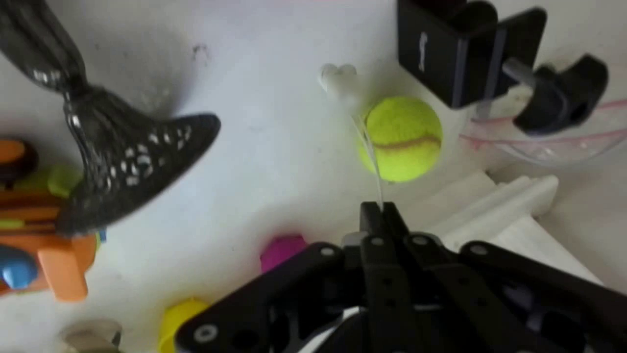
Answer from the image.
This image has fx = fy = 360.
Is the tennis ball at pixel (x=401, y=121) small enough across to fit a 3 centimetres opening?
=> no
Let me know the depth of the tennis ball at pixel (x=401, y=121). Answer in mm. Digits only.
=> 261
